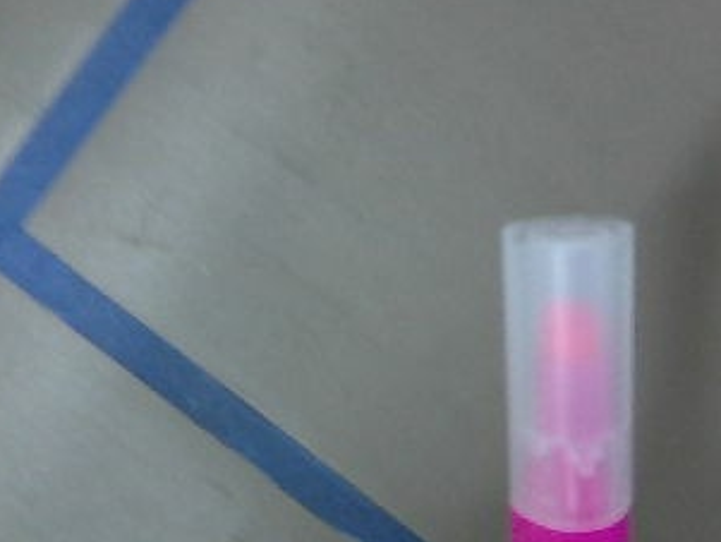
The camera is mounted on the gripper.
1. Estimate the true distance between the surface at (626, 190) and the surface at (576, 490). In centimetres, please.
9.6
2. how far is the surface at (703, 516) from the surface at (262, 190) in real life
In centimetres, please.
11.2
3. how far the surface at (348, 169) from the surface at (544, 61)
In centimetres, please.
4.4
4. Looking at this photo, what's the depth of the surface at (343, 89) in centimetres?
22.4
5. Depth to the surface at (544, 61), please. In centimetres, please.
21.7
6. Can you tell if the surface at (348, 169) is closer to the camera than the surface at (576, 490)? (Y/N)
N.
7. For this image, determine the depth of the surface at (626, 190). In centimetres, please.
21.7
